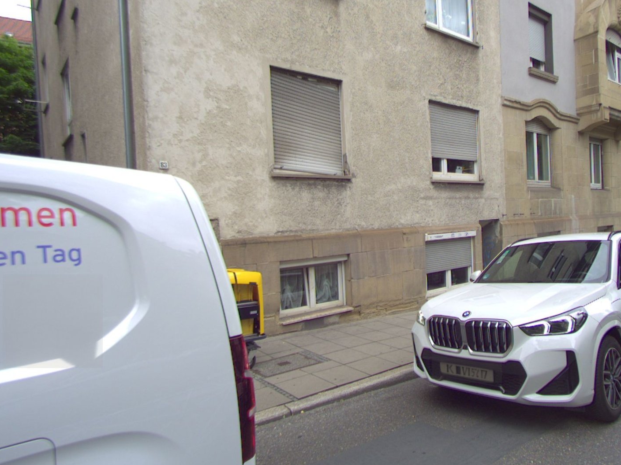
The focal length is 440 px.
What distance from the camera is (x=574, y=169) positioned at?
12956mm

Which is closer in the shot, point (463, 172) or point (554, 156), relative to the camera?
point (463, 172)

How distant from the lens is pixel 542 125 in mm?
12336

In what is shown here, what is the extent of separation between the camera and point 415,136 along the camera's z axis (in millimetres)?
8840

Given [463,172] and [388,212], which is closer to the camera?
[388,212]

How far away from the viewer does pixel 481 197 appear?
1014 centimetres

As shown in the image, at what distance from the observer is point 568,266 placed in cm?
561

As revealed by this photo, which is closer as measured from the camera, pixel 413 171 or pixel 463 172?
pixel 413 171

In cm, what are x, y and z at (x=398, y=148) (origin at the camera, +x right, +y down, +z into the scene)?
(179, -161, 855)

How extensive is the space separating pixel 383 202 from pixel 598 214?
391 inches

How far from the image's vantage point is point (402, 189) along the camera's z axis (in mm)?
8633

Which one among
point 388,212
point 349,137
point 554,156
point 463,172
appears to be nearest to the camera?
point 349,137

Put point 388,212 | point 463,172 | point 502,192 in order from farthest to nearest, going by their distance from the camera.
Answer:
point 502,192 → point 463,172 → point 388,212

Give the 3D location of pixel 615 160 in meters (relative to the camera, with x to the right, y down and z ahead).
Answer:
(11.06, -2.50, 14.87)

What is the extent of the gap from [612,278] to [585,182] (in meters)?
11.4

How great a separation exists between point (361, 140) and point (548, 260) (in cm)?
383

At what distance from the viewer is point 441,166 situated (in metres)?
9.55

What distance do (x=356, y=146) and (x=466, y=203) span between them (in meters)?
3.42

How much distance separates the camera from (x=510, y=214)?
10.9m

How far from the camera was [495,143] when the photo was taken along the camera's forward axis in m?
10.5

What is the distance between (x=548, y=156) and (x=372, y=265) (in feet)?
27.4

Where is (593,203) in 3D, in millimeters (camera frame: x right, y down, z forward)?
(9474, -915, 13795)

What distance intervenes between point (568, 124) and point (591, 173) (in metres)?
2.07
